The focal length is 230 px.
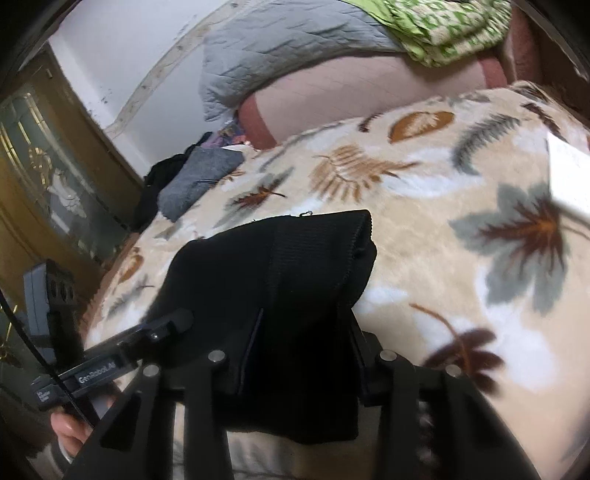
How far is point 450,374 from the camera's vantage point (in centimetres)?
6.1

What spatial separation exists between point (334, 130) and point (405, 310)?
41.8cm

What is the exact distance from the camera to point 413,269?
0.164 meters

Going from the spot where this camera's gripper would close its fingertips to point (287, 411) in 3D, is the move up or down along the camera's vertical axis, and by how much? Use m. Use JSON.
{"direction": "down", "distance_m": 0.046}

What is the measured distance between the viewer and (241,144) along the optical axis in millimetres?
628

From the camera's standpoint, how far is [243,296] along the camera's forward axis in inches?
5.51

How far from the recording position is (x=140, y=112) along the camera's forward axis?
0.790 m

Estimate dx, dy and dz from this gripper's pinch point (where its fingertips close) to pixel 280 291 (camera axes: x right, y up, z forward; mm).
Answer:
(-12, 16, -7)

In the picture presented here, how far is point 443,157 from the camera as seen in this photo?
9.05 inches

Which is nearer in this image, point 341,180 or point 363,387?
point 363,387

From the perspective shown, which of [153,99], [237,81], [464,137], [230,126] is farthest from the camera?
[153,99]

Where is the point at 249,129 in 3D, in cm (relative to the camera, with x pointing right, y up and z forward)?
(-15.3, 36.8, 58.9)

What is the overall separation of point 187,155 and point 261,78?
1.447 ft

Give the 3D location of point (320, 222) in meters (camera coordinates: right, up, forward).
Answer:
(0.012, 0.019, 0.137)

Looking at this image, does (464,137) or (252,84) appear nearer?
(464,137)

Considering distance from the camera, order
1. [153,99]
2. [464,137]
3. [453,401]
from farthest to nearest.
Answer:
1. [153,99]
2. [464,137]
3. [453,401]

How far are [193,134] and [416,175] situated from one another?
104.8 cm

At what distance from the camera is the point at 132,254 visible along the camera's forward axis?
0.474m

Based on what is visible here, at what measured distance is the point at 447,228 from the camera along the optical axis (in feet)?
0.561

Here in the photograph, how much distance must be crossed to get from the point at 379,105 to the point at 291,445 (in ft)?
2.048

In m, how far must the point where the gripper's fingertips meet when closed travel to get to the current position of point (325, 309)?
0.019

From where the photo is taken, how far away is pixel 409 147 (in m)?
0.271

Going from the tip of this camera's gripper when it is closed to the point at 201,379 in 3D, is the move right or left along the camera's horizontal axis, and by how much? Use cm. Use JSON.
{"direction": "left", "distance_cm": 3.4}

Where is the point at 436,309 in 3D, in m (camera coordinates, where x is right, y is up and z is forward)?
(0.095, -0.039, 0.136)

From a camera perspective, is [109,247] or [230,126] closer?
[230,126]

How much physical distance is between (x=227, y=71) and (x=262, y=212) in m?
0.478

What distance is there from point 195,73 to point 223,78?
0.393 metres
